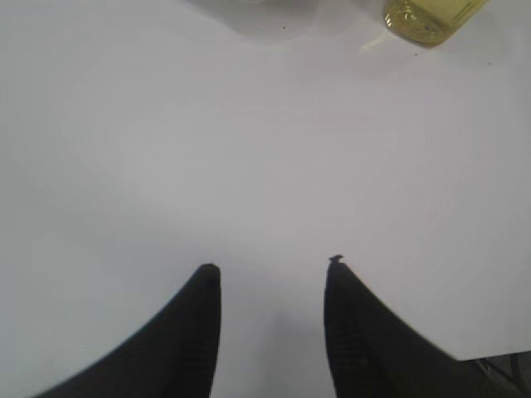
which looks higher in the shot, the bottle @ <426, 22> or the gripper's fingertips the bottle @ <426, 22>
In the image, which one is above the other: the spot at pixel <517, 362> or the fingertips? the fingertips
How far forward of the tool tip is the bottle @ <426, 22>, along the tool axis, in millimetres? 258
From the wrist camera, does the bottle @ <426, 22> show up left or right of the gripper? right
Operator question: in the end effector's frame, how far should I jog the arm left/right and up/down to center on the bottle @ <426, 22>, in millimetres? 126 right and 76 up
